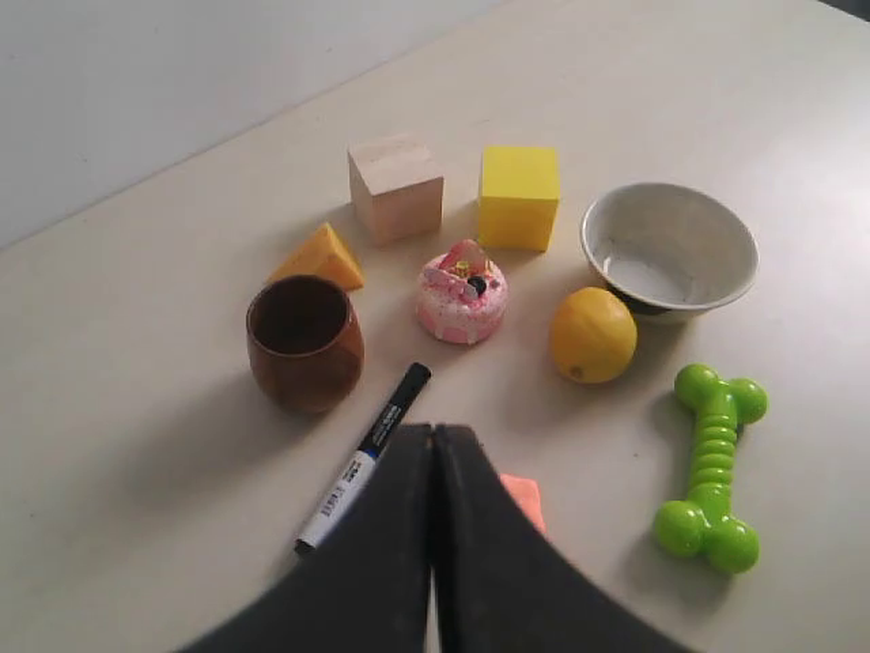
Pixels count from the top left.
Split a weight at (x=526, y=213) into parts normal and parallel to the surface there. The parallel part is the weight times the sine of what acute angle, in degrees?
87 deg.

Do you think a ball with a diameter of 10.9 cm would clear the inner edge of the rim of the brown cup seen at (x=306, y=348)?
No.

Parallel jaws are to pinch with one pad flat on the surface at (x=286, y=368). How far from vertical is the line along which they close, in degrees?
82 deg.

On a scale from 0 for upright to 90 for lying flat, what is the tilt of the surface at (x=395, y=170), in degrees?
89 deg.

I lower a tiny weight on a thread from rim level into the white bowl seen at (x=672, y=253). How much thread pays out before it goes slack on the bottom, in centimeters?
5.2 cm.

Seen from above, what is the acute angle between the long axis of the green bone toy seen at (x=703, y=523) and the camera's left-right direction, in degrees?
70 deg.

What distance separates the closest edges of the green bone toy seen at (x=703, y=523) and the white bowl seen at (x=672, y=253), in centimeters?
3.1 cm.

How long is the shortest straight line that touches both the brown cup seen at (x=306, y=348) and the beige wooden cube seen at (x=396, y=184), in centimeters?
9.9 cm.

